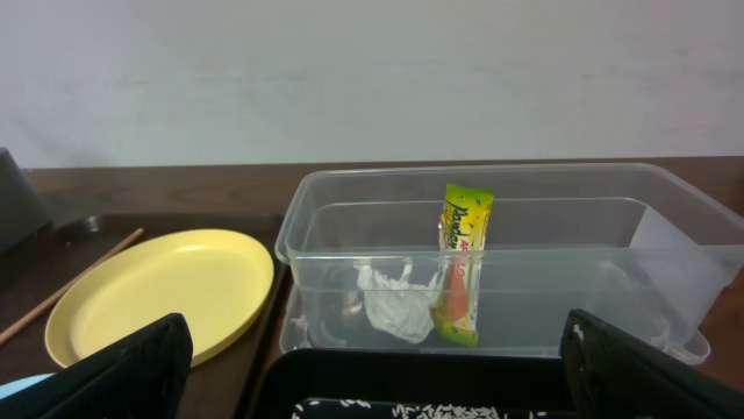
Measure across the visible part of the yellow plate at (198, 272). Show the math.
Physical size ≈ 18.0 cm
Edge pixels: (61, 298), (266, 296)
Apparent size = √((266 − 61)² + (298 − 296)²) = 205 px
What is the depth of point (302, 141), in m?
0.610
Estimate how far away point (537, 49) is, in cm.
52.3
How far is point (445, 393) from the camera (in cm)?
25.1
